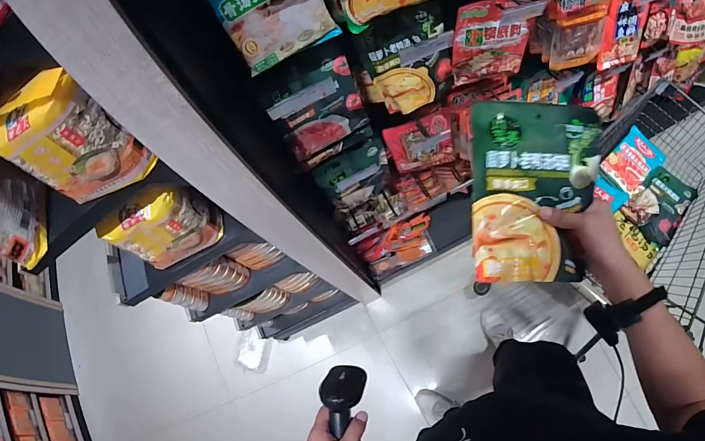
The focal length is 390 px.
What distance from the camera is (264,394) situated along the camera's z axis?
5.428 ft

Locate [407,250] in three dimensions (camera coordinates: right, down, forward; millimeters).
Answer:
(209, 113, 1483)

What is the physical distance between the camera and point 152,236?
639mm

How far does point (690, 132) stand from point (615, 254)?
985mm

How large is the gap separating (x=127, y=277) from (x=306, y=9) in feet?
2.228

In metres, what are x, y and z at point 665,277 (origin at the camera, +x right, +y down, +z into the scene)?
(0.882, 0.176, 0.848)

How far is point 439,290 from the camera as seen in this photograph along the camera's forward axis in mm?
1534

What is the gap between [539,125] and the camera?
47.1cm

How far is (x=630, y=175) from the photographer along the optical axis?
103.2 cm

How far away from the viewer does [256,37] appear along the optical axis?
52.1 cm

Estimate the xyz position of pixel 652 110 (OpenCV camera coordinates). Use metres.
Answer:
(1.012, -0.389, 1.012)

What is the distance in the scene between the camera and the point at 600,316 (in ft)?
1.482

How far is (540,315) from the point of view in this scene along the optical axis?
4.840ft

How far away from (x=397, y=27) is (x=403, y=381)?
1287 millimetres

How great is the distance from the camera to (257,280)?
1.056m
